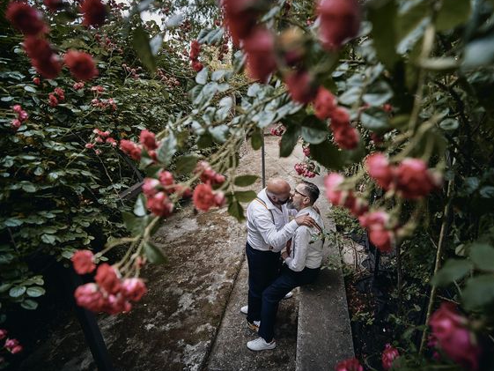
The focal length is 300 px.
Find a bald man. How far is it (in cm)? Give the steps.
Pixel: (267, 241)
Edge pixels: (251, 328), (279, 178)
Apparent size = sqrt((279 - 251)**2 + (328 - 178)**2) = 153 px
Physical size ~ 132.4 cm
Distance from the camera = focal length * physical size / apparent size = 300 * 132.4 / 153 = 259.6 cm
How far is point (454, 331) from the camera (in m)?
0.859
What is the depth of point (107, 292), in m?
0.991
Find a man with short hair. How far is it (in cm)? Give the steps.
Pixel: (292, 264)
Edge pixels: (262, 349), (317, 187)
Apparent size = sqrt((317 - 262)**2 + (349 - 187)**2) = 171 px
Physical size ~ 151.3 cm
Distance from the camera = focal length * physical size / apparent size = 300 * 151.3 / 171 = 265.4 cm
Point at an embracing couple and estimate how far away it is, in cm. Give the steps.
Pixel: (270, 252)
Edge pixels: (256, 351), (298, 183)
Apparent size = sqrt((298 - 256)**2 + (351 - 183)**2) = 173 px
Physical size ~ 152.2 cm
Distance from the camera = focal length * physical size / apparent size = 300 * 152.2 / 173 = 263.9 cm
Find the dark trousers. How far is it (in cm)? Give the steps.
Pixel: (279, 293)
Edge pixels: (258, 334), (304, 268)
Apparent size = sqrt((304 - 258)**2 + (334 - 268)**2) = 80 px
Physical size ~ 70.9 cm
Distance from the camera = focal length * physical size / apparent size = 300 * 70.9 / 80 = 265.9 cm
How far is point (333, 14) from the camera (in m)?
0.796
